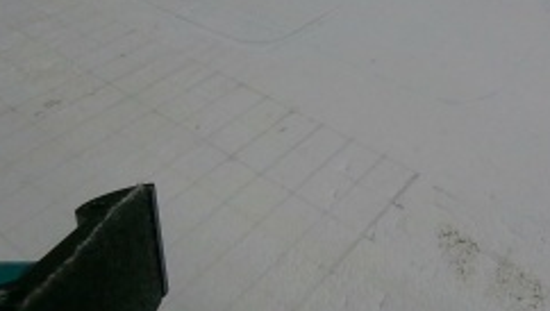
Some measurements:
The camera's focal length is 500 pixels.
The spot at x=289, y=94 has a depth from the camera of 28 cm.
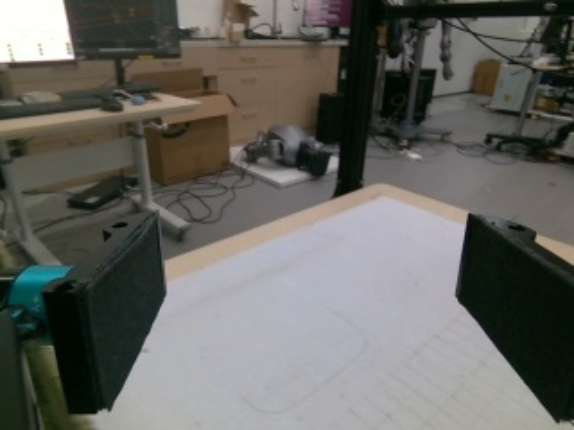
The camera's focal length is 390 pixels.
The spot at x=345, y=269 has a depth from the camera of 52 cm.
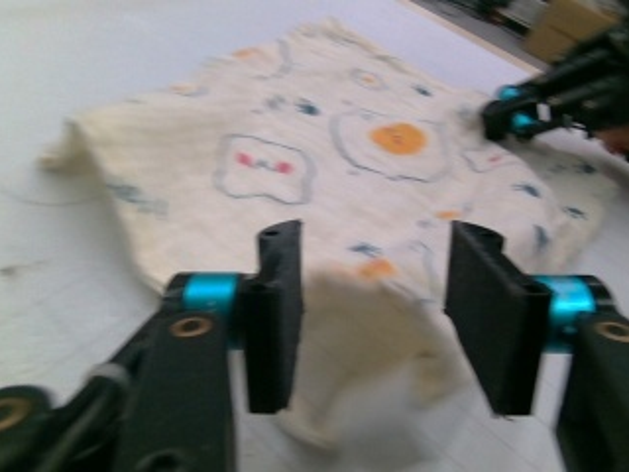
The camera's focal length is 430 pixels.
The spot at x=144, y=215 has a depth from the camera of 18 cm.
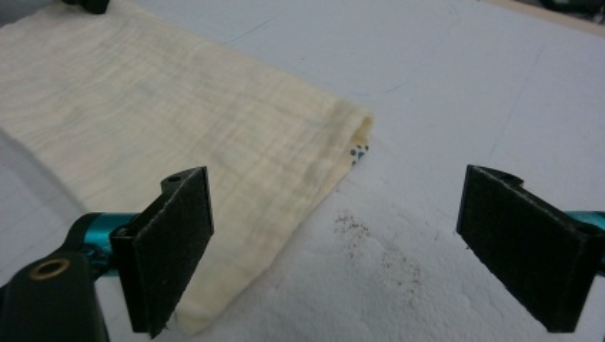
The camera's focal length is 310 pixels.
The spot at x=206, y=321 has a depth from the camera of 13 cm.
